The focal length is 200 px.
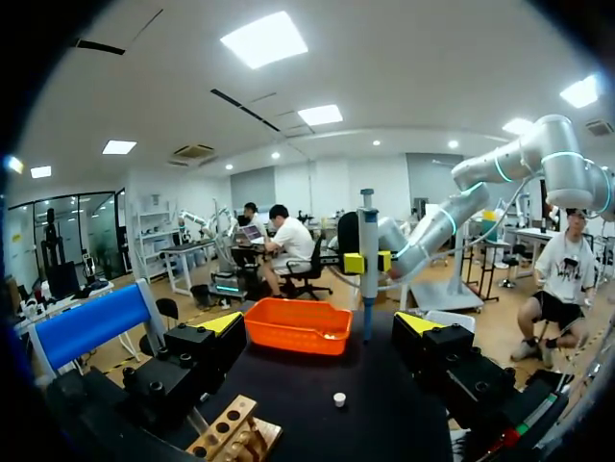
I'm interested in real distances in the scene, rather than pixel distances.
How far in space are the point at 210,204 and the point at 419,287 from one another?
5710 millimetres

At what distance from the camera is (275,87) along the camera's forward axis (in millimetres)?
1865

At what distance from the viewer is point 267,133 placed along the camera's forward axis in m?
3.335

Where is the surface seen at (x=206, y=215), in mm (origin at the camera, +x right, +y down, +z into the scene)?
(-3201, -736, 5254)

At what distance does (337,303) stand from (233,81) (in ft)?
9.378

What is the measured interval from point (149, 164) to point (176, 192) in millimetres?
1143

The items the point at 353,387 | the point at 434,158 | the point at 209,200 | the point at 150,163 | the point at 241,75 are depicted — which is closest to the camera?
the point at 353,387

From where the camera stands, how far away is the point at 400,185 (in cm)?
486.0

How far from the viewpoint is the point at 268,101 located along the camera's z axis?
7.172ft

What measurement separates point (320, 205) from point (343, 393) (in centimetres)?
496.9

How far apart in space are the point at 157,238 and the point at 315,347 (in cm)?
483.1

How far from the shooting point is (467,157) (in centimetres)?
420.7

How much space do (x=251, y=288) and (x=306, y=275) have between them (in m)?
0.888

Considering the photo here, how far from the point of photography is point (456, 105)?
2.025 meters

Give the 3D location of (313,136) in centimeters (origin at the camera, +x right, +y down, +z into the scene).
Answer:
(-6.1, -199.1, 354.0)

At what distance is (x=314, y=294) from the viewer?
2.718 metres

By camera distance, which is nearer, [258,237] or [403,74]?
[403,74]

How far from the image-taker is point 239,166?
16.700 ft

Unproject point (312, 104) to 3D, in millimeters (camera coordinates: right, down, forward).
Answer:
(-59, -1921, 2421)

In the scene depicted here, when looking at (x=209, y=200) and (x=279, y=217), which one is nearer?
(x=279, y=217)

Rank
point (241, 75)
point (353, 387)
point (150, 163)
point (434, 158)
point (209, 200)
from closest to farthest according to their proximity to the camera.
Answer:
point (353, 387) < point (241, 75) < point (150, 163) < point (434, 158) < point (209, 200)

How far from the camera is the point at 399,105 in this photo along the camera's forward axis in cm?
238.6

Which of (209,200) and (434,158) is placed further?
(209,200)
